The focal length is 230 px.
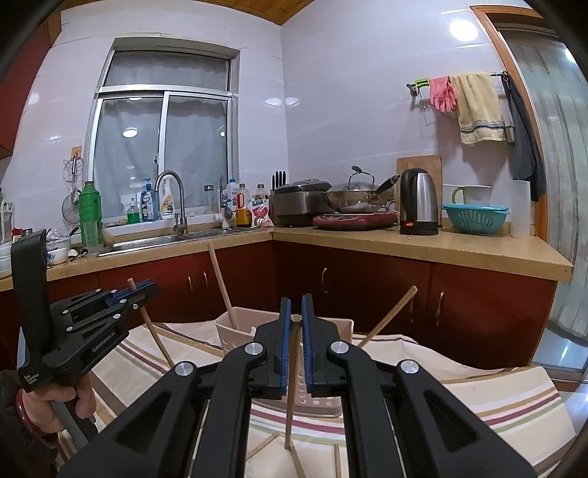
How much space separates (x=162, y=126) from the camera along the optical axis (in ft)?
3.875

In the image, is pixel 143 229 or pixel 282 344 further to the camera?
pixel 143 229

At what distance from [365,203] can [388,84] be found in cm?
80.2

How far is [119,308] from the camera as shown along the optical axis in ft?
0.474

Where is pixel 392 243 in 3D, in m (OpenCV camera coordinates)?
(0.271, -0.012, 0.590)

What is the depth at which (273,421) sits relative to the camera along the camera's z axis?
26.0 centimetres

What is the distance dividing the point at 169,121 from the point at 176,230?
90.2 centimetres

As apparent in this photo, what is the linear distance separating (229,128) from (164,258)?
1.257 meters

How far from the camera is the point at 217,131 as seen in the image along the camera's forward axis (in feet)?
5.071

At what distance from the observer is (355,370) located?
65 millimetres

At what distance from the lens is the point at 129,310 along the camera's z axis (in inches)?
6.01

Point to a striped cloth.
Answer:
(488, 400)

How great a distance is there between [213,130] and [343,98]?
1014 millimetres

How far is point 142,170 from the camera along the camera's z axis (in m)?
1.231

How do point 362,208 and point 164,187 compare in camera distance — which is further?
point 164,187

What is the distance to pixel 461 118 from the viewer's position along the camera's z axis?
68.2 centimetres

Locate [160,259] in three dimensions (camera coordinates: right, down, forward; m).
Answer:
(-0.500, 0.044, 0.729)
